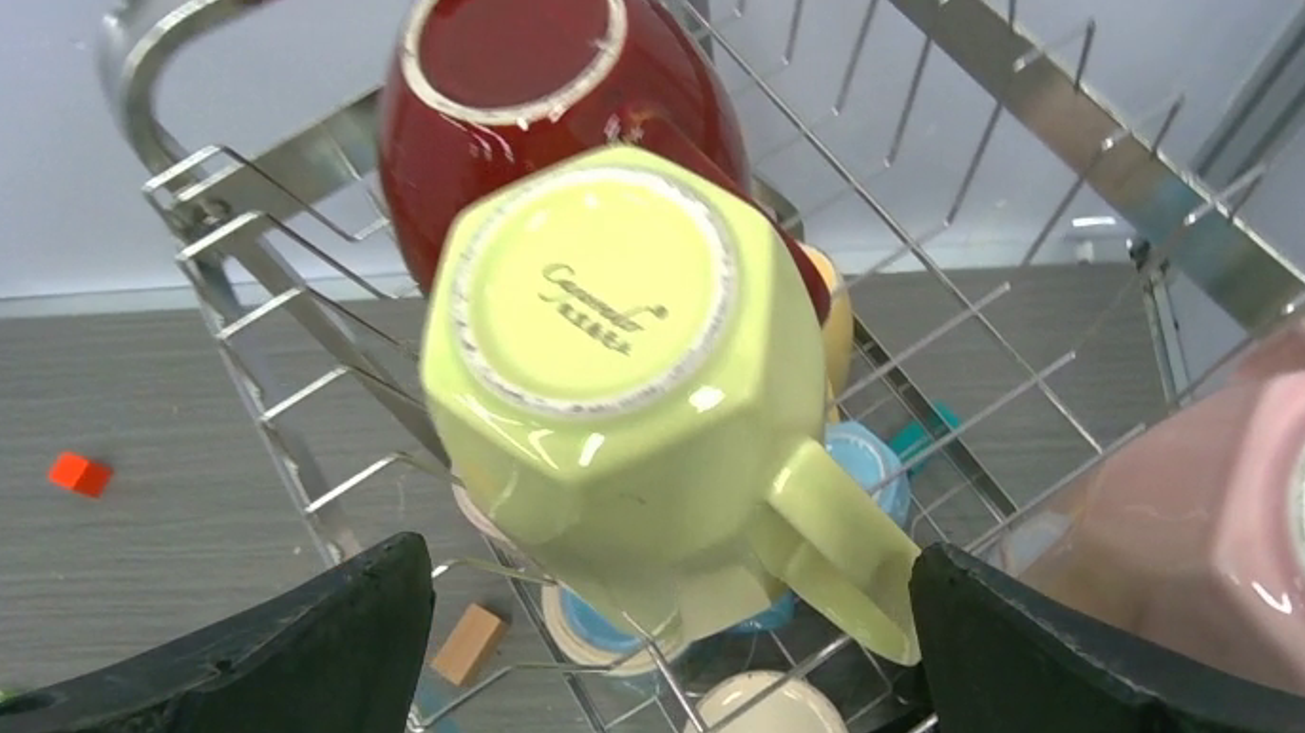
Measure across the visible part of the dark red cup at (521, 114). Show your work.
Physical size ≈ 9.0 cm
Endpoints: (378, 155), (708, 62)
Size in pixels = √((708 − 378)² + (155 − 62)²) = 343 px
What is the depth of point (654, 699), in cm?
53.1
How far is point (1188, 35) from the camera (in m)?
0.469
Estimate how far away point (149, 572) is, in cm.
60.9
